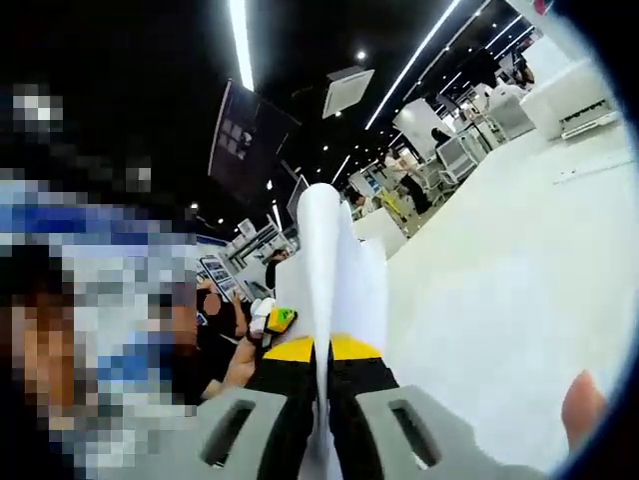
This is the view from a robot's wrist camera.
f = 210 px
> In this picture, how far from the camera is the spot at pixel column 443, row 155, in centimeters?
241.3 cm.
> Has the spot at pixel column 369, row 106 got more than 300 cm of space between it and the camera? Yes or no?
yes
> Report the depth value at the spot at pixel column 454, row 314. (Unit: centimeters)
Roughly 22.1 cm.
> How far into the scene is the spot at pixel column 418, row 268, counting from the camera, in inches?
Roughly 16.3 in from the viewpoint.
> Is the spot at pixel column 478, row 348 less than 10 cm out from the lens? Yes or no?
no
